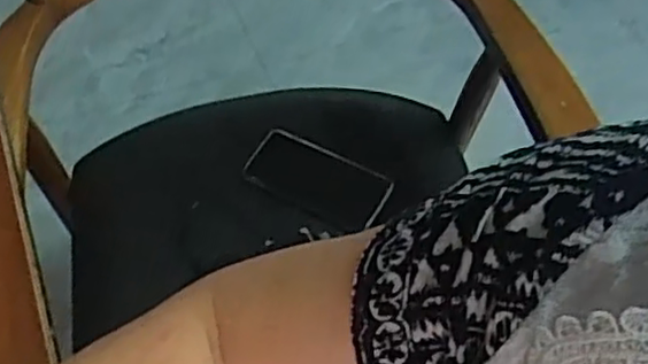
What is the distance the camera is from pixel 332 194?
3.109ft

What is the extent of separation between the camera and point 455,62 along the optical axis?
169.3cm

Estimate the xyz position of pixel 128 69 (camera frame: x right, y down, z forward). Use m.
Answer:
(-0.452, -0.260, 1.803)

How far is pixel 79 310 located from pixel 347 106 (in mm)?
422

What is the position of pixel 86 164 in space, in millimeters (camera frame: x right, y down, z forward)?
(-278, -20, 916)

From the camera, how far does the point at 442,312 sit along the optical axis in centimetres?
29.4

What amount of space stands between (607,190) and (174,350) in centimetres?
20.0

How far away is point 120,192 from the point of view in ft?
2.951

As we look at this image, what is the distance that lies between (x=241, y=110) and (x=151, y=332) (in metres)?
0.675

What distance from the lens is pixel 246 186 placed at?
92.9cm

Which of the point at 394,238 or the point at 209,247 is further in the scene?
the point at 209,247

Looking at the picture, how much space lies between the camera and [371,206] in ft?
3.096

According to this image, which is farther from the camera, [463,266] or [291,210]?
[291,210]

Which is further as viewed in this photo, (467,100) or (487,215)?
(467,100)

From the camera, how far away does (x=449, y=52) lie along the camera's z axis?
5.619 feet

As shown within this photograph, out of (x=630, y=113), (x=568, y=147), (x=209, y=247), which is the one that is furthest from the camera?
(x=630, y=113)

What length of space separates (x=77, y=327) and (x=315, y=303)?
55.6 centimetres

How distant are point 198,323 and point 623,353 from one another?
19.4cm

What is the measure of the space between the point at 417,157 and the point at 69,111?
2.586ft

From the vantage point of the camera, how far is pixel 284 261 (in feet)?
1.252

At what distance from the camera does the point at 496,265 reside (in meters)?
0.277

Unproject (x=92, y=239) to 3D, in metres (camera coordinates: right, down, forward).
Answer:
(-0.257, 0.064, 0.867)

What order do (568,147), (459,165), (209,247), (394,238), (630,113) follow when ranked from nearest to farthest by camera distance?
(568,147)
(394,238)
(209,247)
(459,165)
(630,113)
